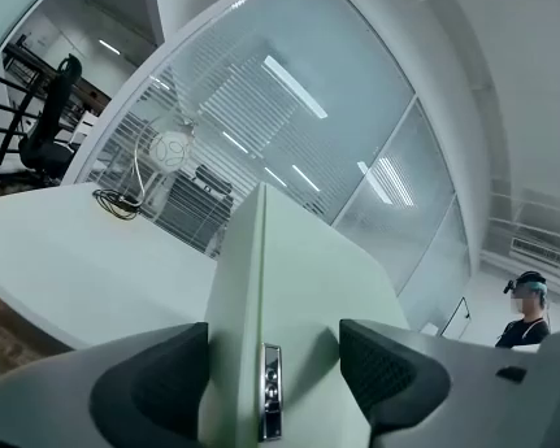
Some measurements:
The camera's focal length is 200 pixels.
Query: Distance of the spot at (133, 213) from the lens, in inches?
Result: 21.9 inches from the camera.
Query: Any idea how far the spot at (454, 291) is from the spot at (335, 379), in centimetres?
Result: It comes to 318.3 centimetres.
